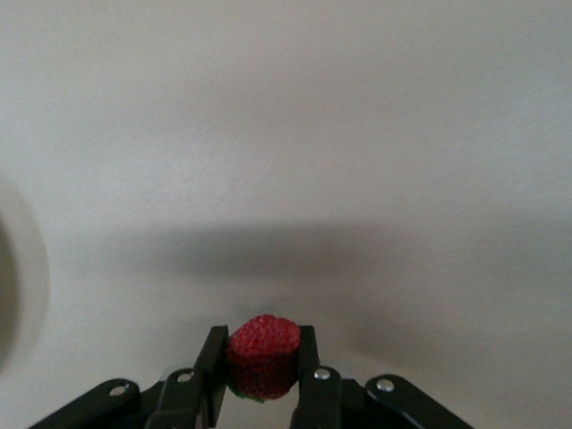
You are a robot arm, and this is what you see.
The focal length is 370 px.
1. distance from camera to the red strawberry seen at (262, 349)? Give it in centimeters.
It's about 13.6 cm away.
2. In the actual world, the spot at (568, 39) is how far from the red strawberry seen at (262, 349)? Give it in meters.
roughly 0.183 m
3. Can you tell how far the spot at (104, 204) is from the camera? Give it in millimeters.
Roughly 255 mm.
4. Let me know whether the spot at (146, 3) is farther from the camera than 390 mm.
no
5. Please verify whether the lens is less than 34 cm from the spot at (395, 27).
yes
